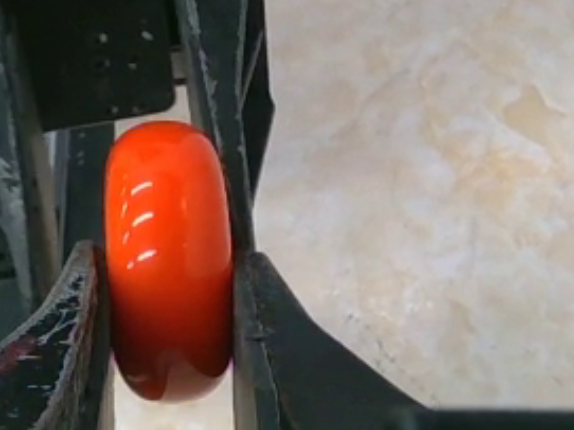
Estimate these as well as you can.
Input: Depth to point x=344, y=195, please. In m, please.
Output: 0.461
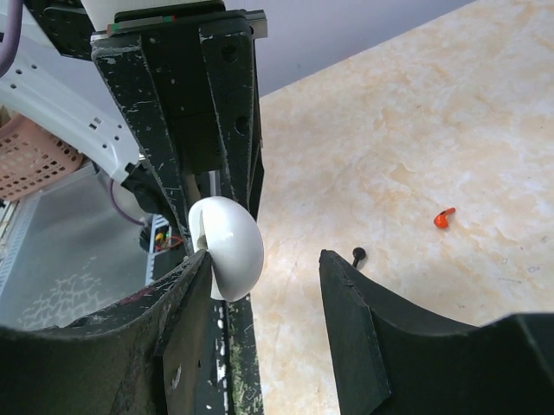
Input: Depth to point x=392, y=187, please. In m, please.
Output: 0.459
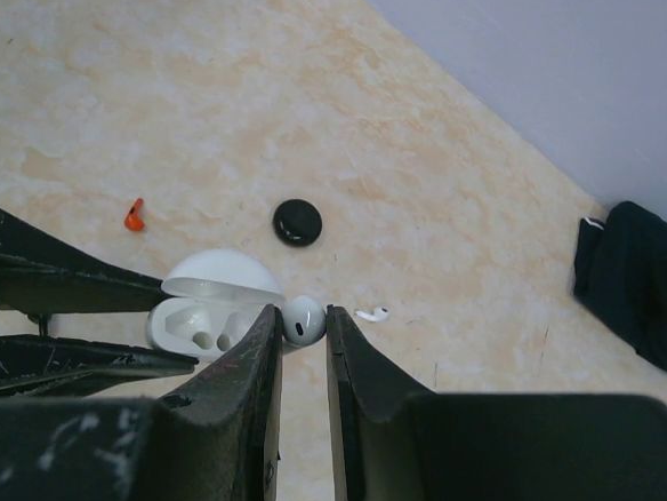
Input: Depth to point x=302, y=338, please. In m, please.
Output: 0.137
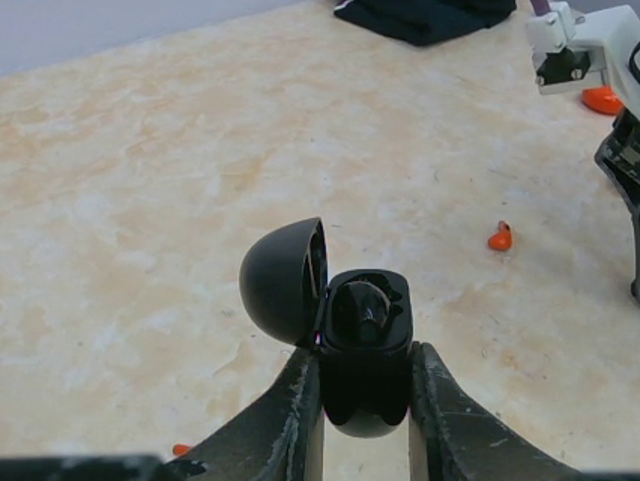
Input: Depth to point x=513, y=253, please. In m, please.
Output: 0.401
